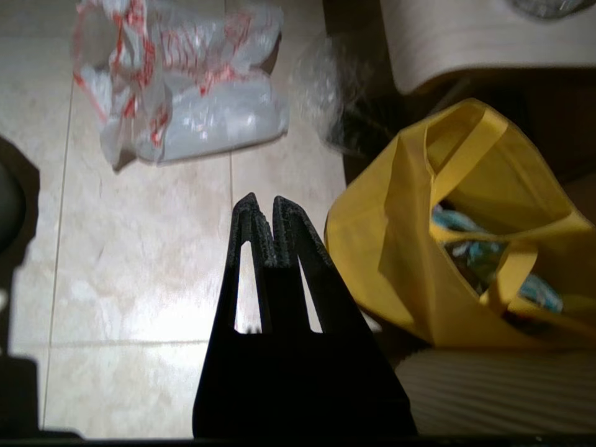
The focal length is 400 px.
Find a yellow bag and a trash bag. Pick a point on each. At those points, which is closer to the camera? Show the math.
Yellow bag: pixel (462, 159), depth ≈ 43.6 cm
Trash bag: pixel (208, 56), depth ≈ 68.1 cm
Depths: 43.6 < 68.1
Closer to the camera: yellow bag
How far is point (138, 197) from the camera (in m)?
0.72
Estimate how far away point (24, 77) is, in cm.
77.1
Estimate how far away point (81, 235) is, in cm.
69.9
